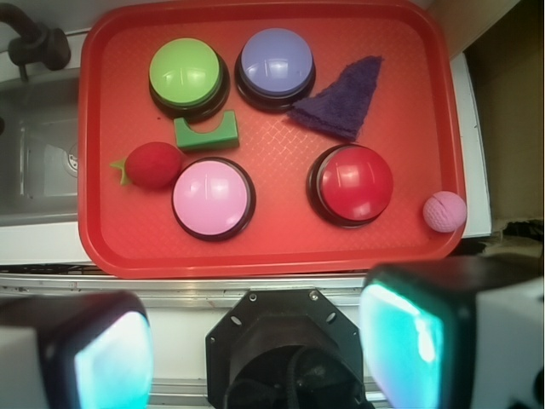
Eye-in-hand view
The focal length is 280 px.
Q: Tell me how far into the scene the tray near x=272, y=256 sits, measured from the camera.
[A] 0.30m [B] 0.17m
A: [A]
Q: Camera distance of the spot at x=132, y=56?
[A] 0.43m [B] 0.31m [C] 0.61m
A: [B]
Q: Range to the spot at x=209, y=209?
[A] 0.11m [B] 0.17m [C] 0.27m
A: [C]
Q: Where along the depth axis is the spot at x=157, y=64, counting from the camera?
[A] 0.80m [B] 0.28m [C] 0.47m
A: [B]
Q: Determine the distance from the spot at x=156, y=63 to the tray near x=272, y=256.
[A] 0.23m [B] 0.07m [C] 0.12m [D] 0.44m
A: [A]
Q: The spot at x=394, y=105 is how far from the camera?
[A] 0.12m [B] 0.08m [C] 0.31m [D] 0.19m
A: [C]
Q: From the camera, how far is the spot at x=295, y=177?
[A] 0.47m [B] 0.19m [C] 0.30m
A: [C]
Q: How far back from the lens is the spot at x=129, y=149?
[A] 0.30m [B] 0.17m
A: [A]
